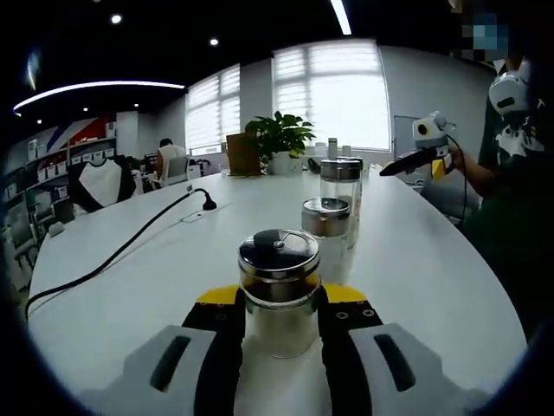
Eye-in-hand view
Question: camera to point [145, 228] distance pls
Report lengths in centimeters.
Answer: 25.7 centimeters

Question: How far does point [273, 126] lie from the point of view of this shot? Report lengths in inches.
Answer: 36.0 inches

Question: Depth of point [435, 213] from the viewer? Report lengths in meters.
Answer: 0.339 meters

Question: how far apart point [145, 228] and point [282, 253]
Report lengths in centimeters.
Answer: 29.9 centimeters

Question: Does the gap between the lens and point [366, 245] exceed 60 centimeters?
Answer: no

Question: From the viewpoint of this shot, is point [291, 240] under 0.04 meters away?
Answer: no

